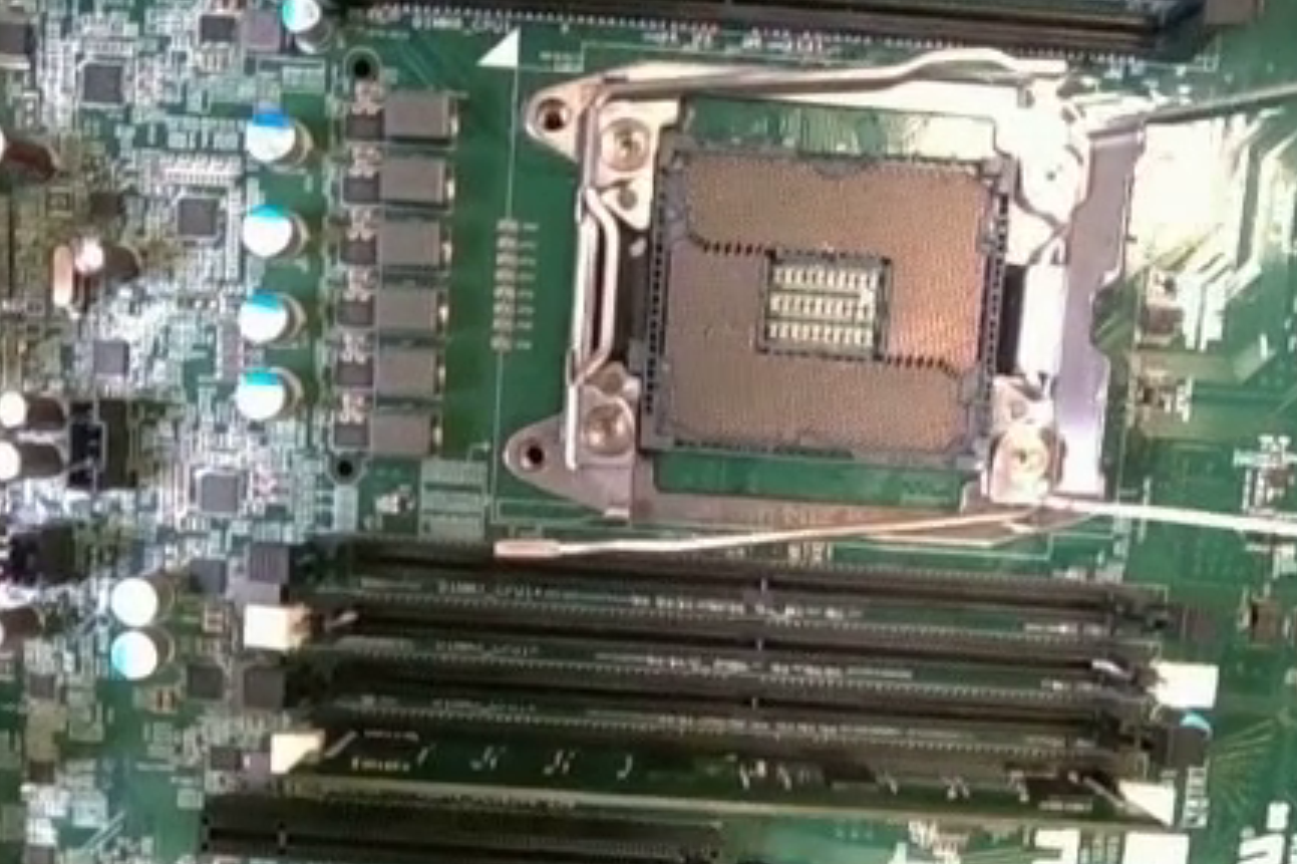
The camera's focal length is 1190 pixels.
- the depth at the empty processor socket @ column 829, row 302? I need it in cm. Roughly is fine. Tell me briefly.
- It's 20 centimetres away.
- To pick up the empty processor socket @ column 829, row 302, how wide is it across? I need it in cm. Roughly is fine. Tell me briefly.
- That'd be about 6 centimetres.
